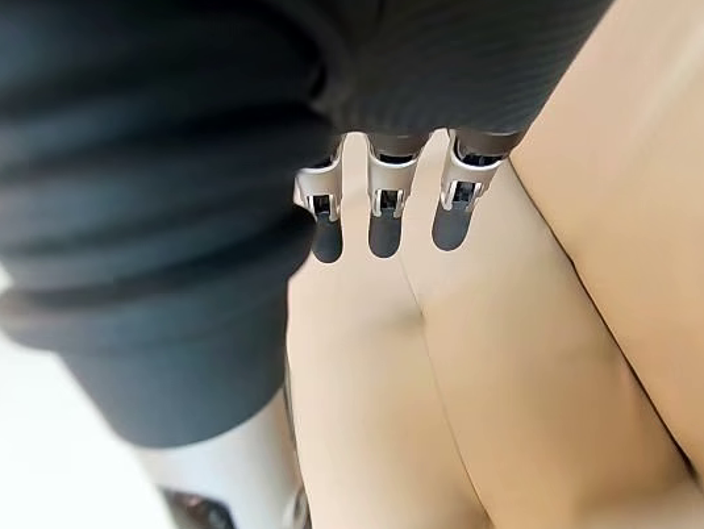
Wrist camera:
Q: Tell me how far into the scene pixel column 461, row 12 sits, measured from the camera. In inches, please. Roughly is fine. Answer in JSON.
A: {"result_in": 2}
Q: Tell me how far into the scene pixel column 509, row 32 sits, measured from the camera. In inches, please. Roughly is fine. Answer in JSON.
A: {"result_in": 2}
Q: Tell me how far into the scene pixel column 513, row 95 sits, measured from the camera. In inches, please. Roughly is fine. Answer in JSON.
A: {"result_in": 3}
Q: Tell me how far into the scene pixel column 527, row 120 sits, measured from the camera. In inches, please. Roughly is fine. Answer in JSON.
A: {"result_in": 4}
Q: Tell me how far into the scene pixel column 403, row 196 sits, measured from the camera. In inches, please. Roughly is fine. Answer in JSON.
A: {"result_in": 7}
